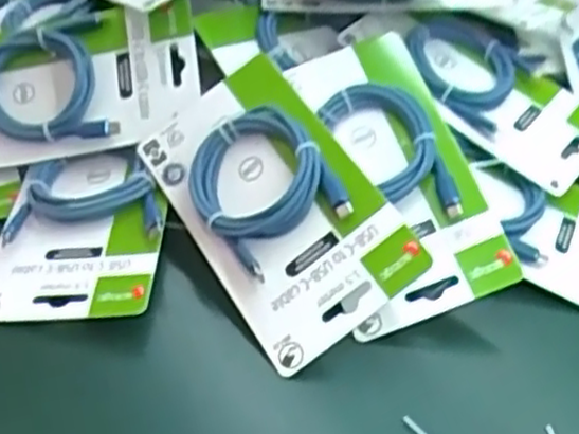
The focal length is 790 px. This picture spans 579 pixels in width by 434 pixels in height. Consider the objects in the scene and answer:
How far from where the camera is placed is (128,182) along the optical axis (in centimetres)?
47.8

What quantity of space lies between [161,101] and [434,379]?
0.775 feet

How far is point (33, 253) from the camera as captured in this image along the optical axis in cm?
45.5

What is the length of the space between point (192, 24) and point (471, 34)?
19.8 centimetres

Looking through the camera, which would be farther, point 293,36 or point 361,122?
point 293,36

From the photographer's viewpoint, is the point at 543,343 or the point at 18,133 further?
the point at 18,133

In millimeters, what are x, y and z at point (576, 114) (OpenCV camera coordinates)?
(193, -69, 532)

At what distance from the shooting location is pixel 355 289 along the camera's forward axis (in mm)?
412

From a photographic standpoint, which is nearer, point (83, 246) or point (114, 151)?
point (83, 246)

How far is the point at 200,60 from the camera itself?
519mm

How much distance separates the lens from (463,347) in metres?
0.437

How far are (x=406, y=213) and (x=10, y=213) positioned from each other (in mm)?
240

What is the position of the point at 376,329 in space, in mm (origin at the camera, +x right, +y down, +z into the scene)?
(47, 61, 429)

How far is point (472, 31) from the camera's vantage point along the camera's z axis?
0.563m

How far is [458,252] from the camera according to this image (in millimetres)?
440

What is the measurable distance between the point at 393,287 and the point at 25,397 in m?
0.229

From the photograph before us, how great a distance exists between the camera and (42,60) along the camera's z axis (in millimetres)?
520

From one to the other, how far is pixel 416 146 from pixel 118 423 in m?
0.237

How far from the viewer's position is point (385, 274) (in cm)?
40.8

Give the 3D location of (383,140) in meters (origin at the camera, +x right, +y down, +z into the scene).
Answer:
(0.056, -0.046, 0.471)

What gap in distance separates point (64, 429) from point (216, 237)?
152mm
